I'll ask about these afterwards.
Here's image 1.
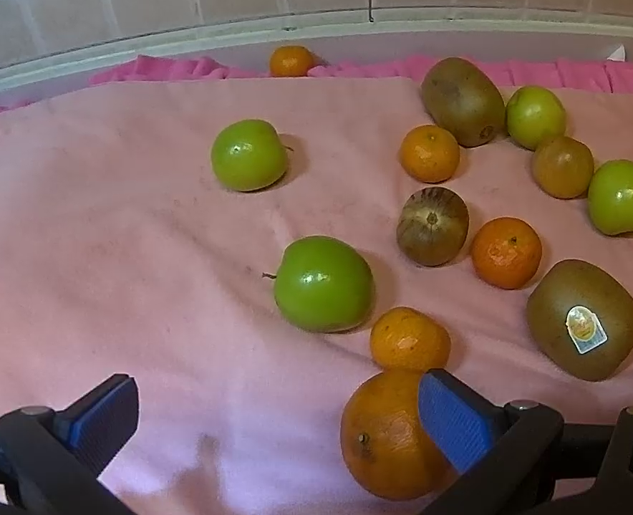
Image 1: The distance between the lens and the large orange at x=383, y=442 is 21.1 cm.
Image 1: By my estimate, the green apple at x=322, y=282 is 26.7 cm from the camera.
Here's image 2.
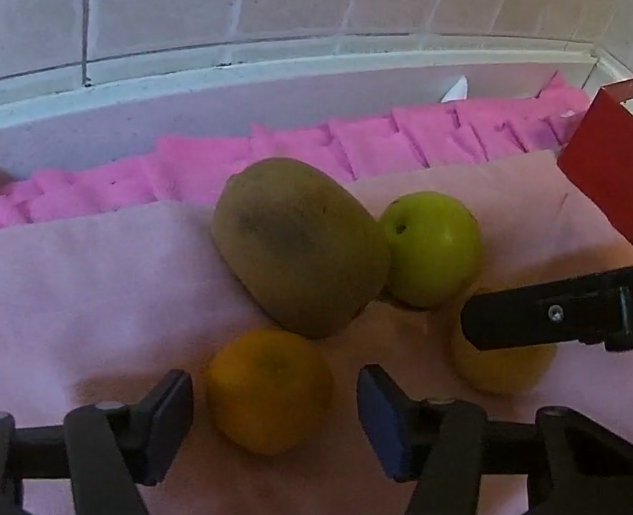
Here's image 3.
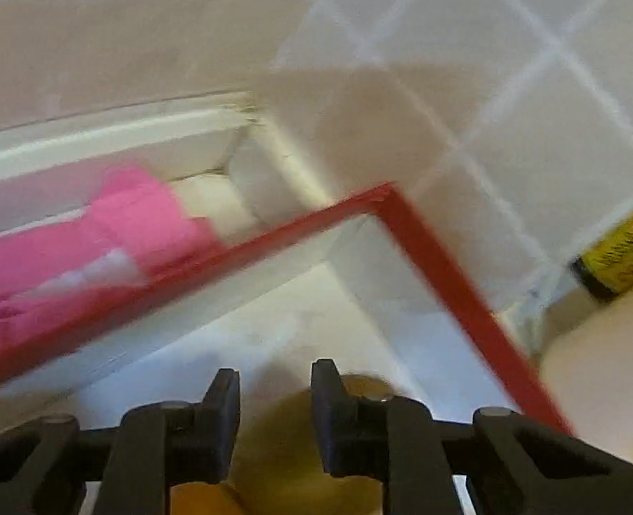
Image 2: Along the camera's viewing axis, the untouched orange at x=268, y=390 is 15.3 cm out.
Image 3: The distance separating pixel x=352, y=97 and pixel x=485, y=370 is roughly 16.4 cm.
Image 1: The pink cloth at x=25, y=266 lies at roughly 28.9 cm from the camera.
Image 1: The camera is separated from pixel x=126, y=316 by 28.7 cm.
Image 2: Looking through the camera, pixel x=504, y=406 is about 19.8 cm away.
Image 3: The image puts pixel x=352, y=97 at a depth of 29.3 cm.
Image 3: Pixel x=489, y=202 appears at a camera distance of 26.1 cm.
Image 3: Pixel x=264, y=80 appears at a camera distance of 32.2 cm.
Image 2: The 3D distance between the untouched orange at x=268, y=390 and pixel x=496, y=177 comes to 19.6 cm.
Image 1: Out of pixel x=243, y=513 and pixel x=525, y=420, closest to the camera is pixel x=525, y=420.
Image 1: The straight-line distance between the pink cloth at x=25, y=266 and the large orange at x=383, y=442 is 22.8 cm.
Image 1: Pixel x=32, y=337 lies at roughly 26.5 cm from the camera.
